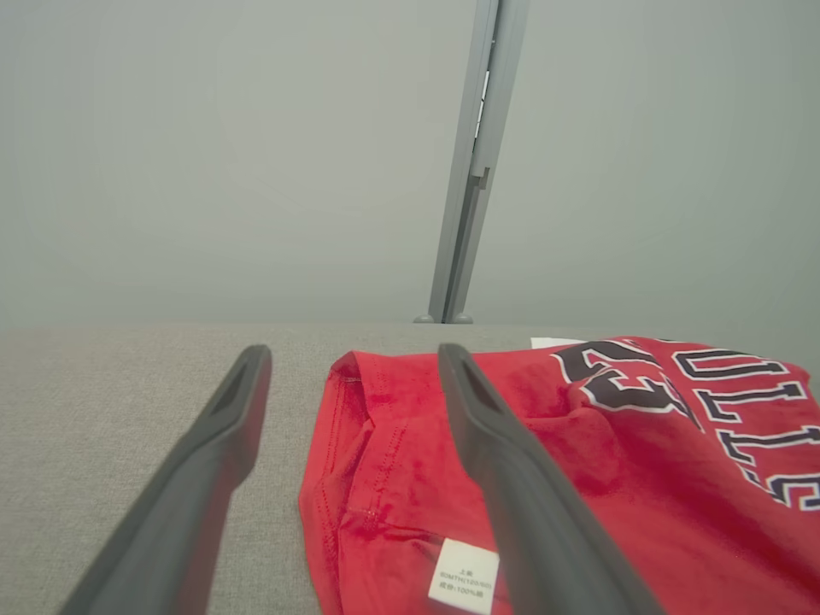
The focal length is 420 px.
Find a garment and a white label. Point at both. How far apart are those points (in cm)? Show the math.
Garment: pixel (583, 462), depth ≈ 22.6 cm
White label: pixel (464, 576), depth ≈ 17.6 cm
Gap in the image plane ≈ 8.3 cm
Depth gap = 22.6 - 17.6 = 5.0 cm
Distance = √(gap in the image plane² + depth gap²) = √(8.3² + 5.0²) = 9.7 cm
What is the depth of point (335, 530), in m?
0.205
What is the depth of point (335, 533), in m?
0.204
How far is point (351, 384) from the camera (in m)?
0.320
